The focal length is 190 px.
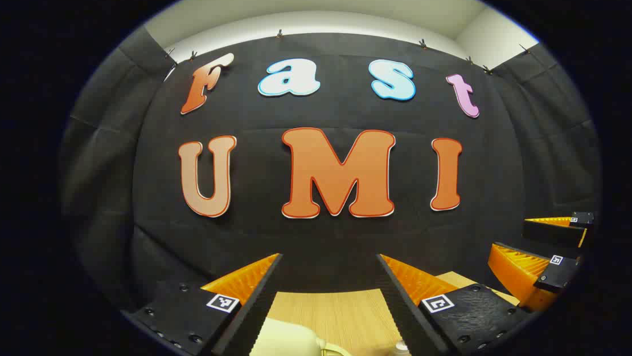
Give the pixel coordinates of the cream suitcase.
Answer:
[284,353]

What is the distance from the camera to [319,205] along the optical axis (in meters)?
0.64

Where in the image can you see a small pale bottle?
(399, 351)

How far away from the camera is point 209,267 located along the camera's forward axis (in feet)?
2.10

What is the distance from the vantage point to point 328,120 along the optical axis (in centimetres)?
65.2

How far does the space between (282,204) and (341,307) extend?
1.740 feet

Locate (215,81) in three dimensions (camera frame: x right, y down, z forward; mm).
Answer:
(-504, -534, 679)

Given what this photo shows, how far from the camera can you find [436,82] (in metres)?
0.65

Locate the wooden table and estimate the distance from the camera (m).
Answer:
(335, 316), 0.489 m

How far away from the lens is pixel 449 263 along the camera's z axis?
62.8 cm

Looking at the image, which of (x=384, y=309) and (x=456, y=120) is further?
(x=456, y=120)

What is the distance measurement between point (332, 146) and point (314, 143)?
0.07m

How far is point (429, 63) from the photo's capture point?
2.158ft

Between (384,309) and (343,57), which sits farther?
(343,57)

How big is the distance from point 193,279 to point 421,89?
1525mm

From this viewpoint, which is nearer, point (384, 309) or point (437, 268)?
point (384, 309)

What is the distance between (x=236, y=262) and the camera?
64.2 centimetres

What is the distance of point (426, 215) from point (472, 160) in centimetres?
40.3

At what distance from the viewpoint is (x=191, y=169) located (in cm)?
65.0

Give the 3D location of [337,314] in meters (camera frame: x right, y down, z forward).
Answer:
(0.068, 0.583, 0.505)
